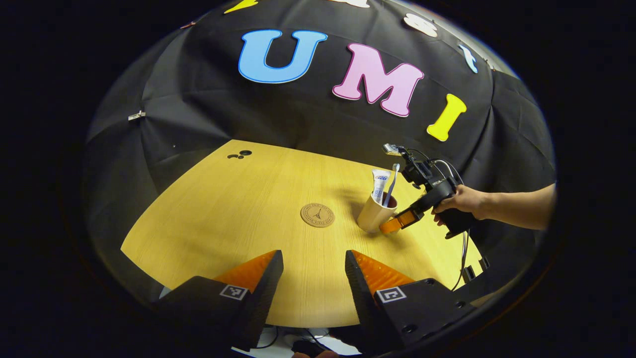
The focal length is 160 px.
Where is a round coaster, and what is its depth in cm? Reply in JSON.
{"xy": [316, 214], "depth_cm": 40.7}
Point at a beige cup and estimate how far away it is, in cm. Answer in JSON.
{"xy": [374, 215], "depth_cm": 36.9}
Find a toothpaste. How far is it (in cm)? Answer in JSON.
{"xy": [380, 174], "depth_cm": 38.3}
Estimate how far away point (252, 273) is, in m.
0.100
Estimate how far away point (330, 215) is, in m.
0.415
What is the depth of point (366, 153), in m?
0.747
